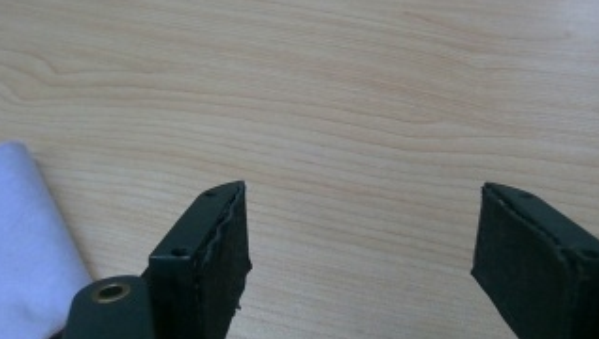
Is the spot at <436, 29> further back in the scene than the spot at <25, 161>?
yes
Please compute the straight-line distance between the spot at <25, 161> and the spot at <12, 283>. In centimetres, please. Use a full sentence.
The Euclidean distance from the spot at <25, 161> to the spot at <12, 283> measures 5.9 cm.
How much distance separates the camera from the spot at <12, 283> (centimetres)? Use a full sentence.
From the viewpoint of this photo, the spot at <12, 283> is 15.0 cm away.
Compared with the spot at <358, 181>, is the spot at <242, 115> closer to the camera?
no
Report the depth value at the spot at <174, 138>. In centimetres, please. Use a full sentence.
The spot at <174, 138> has a depth from the camera of 20.9 cm.
Compute the depth of the spot at <458, 55> in camera coordinates. In centimetres, please. Use a full sentence.
In this image, the depth of the spot at <458, 55> is roughly 22.9 cm.
